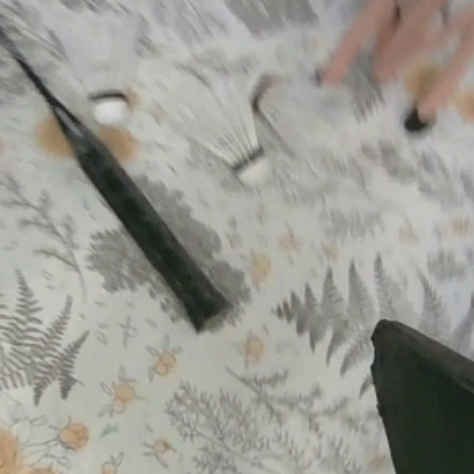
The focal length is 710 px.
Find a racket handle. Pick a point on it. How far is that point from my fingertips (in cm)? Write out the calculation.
Where the fingertips would meet: at (170, 340), depth: about 14.9 cm
Racket handle: at (199, 295), depth: about 48.0 cm
Forward = object depth - fingertip depth = 48.0 - 14.9 = 33.1 cm
Right of the fingertips: about 1.8 cm
Down from the fingertips: about 1.0 cm
Straight-line distance = sqrt(forward^2 + right^2 + down^2) = sqrt(33.1^2 + 1.8^2 + 1.0^2) = 33.2 cm
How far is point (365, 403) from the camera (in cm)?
48.0
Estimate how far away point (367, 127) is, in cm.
54.2
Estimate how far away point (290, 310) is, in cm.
49.8
